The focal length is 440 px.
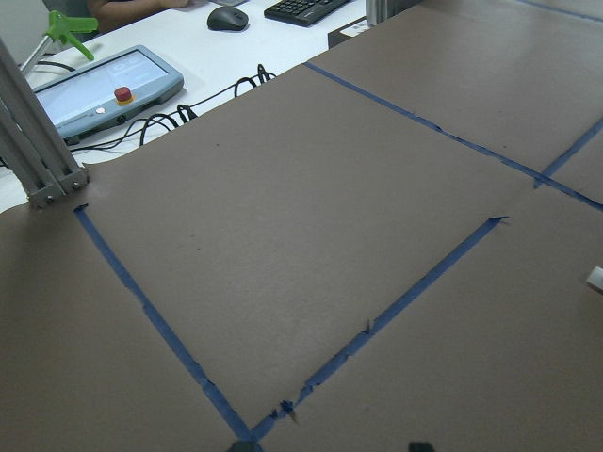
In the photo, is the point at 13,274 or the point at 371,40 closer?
the point at 13,274

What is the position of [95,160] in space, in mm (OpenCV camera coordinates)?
(-353, -117, 751)

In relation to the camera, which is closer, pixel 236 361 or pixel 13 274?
pixel 236 361

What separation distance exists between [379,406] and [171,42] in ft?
3.23

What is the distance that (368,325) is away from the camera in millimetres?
372

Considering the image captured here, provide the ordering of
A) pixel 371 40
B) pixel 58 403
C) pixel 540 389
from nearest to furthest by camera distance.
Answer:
pixel 540 389
pixel 58 403
pixel 371 40

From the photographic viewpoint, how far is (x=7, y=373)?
1.233ft

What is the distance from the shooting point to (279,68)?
898mm

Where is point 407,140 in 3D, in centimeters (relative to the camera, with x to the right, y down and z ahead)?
(12.9, -10.7, 53.5)

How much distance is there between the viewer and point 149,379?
358mm

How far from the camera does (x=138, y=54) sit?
94.7cm

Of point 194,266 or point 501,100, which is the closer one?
point 194,266

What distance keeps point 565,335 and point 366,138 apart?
1.009 ft

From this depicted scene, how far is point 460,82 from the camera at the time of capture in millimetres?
611

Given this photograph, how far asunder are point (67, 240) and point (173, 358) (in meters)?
0.21

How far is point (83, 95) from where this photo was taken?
84.8 cm

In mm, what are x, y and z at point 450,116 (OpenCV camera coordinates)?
(190, -143, 559)

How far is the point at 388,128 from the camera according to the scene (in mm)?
555

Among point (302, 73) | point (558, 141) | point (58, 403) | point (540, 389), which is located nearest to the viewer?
point (540, 389)

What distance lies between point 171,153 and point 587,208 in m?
0.48

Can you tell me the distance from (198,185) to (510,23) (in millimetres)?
579

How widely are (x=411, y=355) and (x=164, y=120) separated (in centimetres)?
60.4

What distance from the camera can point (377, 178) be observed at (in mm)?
495
